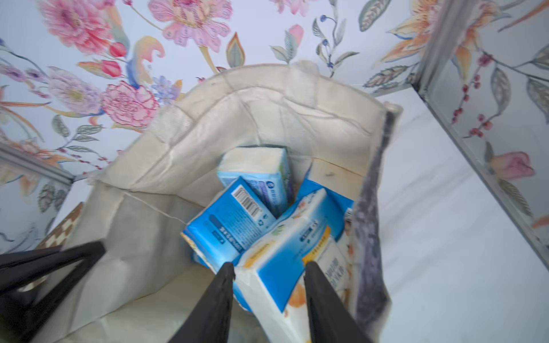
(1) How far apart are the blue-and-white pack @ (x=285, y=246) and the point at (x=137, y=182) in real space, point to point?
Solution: Roughly 17.9 centimetres.
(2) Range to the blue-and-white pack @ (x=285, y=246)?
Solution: It's 18.4 centimetres away.
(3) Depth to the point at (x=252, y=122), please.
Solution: Around 26.8 centimetres.
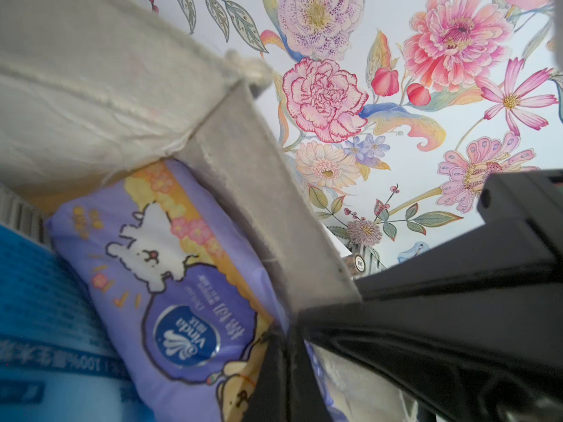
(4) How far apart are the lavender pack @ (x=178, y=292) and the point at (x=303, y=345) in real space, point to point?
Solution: Roughly 4.9 centimetres.
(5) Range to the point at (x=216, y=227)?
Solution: It's 9.7 centimetres away.
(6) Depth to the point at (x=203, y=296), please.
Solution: Around 9.2 centimetres.
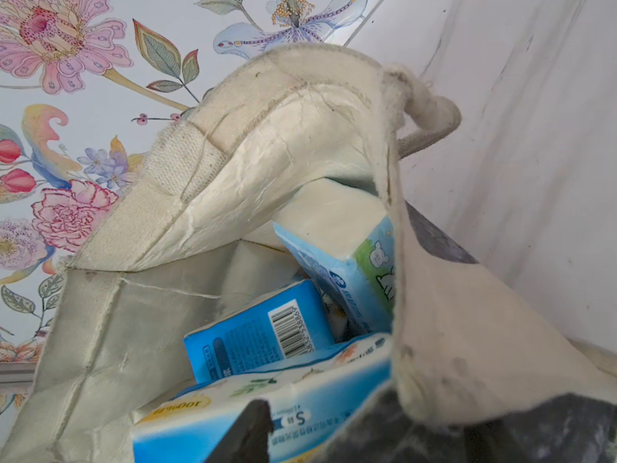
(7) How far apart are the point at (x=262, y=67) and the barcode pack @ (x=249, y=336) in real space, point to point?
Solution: Roughly 15.8 centimetres.
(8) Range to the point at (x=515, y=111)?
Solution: It's 33.5 centimetres away.
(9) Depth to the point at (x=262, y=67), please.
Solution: Around 18.7 centimetres.
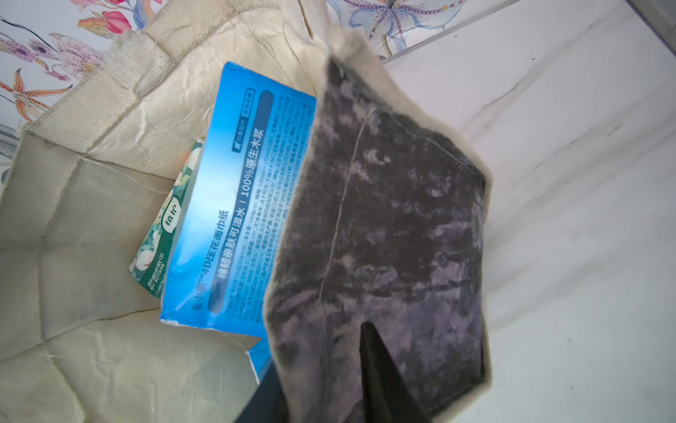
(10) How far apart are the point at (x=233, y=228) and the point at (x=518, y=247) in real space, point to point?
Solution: Roughly 28.4 centimetres.
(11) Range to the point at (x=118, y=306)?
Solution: It's 20.4 centimetres away.
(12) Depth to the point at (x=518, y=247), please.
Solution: Around 25.2 centimetres.
